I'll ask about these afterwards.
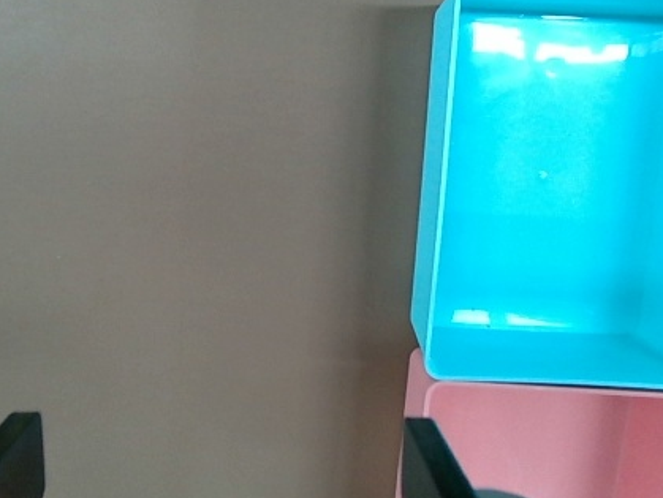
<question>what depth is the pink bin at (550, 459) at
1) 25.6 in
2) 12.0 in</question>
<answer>1) 25.6 in</answer>
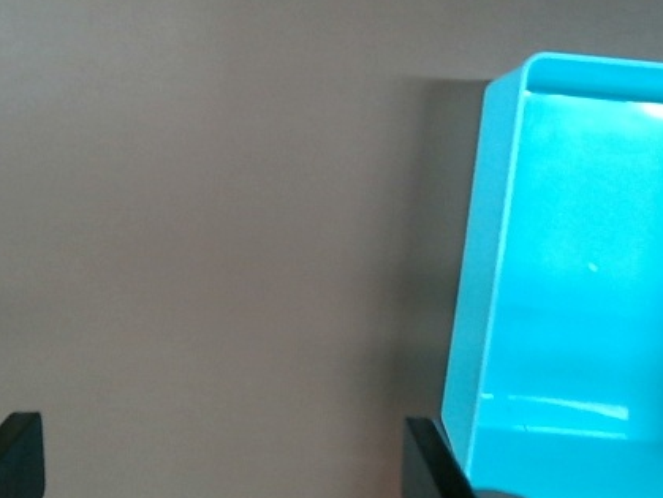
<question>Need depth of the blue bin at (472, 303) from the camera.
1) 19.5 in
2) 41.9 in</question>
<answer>1) 19.5 in</answer>
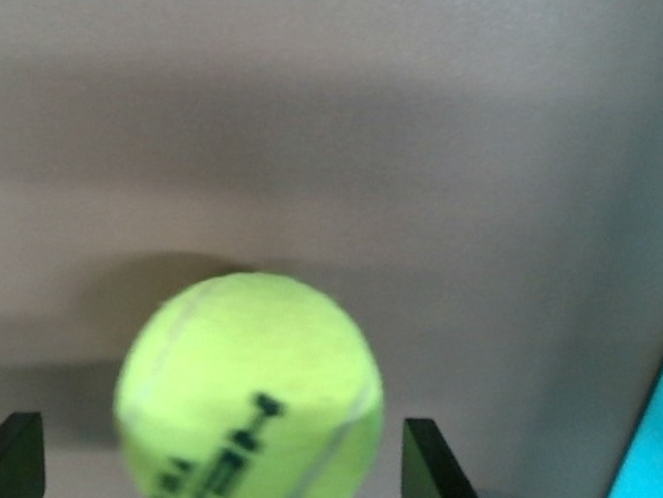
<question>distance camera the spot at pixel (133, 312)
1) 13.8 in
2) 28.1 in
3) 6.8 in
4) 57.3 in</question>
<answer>3) 6.8 in</answer>
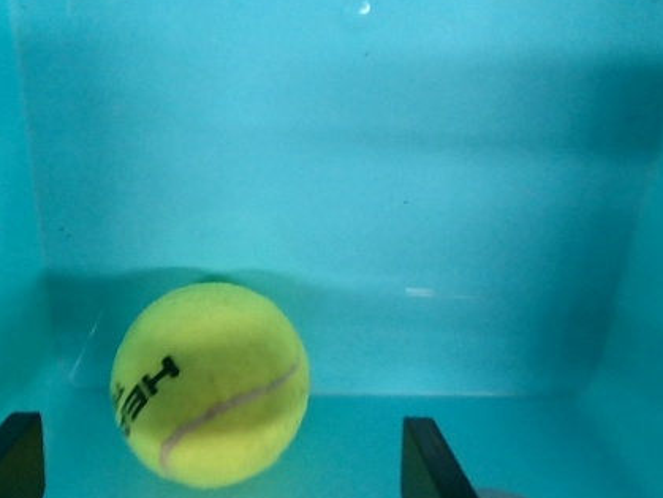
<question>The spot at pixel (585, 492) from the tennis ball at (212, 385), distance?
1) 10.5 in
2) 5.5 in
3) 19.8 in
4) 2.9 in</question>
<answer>2) 5.5 in</answer>
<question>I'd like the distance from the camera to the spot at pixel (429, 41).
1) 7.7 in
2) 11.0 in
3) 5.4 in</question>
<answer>1) 7.7 in</answer>
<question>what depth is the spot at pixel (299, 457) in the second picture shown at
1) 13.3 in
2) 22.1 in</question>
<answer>2) 22.1 in</answer>
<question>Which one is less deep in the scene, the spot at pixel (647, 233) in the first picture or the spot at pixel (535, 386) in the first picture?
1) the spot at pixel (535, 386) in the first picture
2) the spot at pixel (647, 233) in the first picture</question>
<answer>1) the spot at pixel (535, 386) in the first picture</answer>
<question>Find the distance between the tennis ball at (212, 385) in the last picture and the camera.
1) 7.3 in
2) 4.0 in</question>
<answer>1) 7.3 in</answer>
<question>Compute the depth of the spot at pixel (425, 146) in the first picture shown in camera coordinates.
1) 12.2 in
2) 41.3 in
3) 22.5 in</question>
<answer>3) 22.5 in</answer>
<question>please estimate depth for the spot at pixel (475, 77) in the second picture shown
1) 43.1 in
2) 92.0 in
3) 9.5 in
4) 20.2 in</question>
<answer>4) 20.2 in</answer>
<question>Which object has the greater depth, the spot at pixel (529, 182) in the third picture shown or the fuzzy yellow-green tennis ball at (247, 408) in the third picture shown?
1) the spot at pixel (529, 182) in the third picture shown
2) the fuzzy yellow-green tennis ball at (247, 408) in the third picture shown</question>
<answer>1) the spot at pixel (529, 182) in the third picture shown</answer>
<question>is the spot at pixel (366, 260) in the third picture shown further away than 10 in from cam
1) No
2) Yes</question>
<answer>1) No</answer>
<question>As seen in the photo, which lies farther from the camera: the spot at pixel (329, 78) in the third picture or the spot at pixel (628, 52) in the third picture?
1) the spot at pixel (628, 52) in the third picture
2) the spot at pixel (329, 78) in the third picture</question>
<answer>1) the spot at pixel (628, 52) in the third picture</answer>
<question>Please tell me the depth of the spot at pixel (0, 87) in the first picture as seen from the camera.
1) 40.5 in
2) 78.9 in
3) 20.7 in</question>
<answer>3) 20.7 in</answer>
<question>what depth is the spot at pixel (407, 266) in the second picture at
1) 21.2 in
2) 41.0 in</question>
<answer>1) 21.2 in</answer>
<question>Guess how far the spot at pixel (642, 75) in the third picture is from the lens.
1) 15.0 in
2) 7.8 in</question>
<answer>2) 7.8 in</answer>
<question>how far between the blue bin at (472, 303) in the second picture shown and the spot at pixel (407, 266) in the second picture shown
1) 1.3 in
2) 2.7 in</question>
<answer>2) 2.7 in</answer>
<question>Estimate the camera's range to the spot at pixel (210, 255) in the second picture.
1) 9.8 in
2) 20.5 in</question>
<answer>2) 20.5 in</answer>
